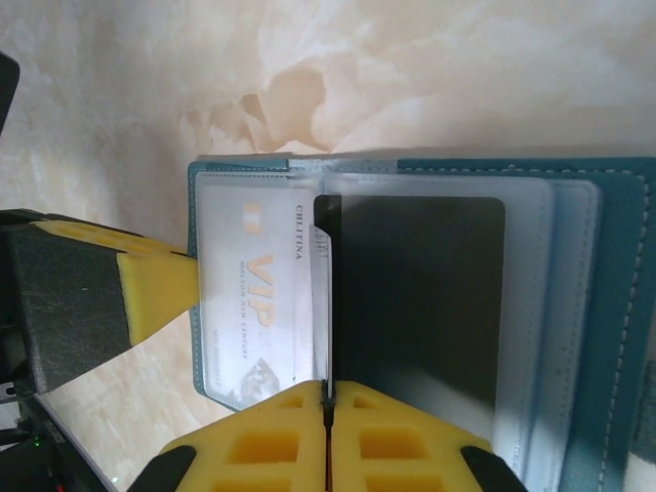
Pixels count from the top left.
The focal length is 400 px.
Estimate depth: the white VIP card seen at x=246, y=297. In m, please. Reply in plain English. Relative to the camera, the white VIP card seen at x=246, y=297 sits at a depth of 0.151 metres.
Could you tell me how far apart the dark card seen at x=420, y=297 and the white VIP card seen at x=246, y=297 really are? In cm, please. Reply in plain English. The estimated distance from the white VIP card seen at x=246, y=297 to the dark card seen at x=420, y=297 is 7.1 centimetres.
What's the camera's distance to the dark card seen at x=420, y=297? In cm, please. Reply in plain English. From the lens, the dark card seen at x=420, y=297 is about 10.7 centimetres away.
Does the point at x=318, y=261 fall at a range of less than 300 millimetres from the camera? Yep.
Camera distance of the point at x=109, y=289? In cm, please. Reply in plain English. The distance between the lens and the point at x=109, y=289 is 13.9 centimetres.
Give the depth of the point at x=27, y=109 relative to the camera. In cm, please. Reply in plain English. The point at x=27, y=109 appears at a camera distance of 30.0 centimetres.
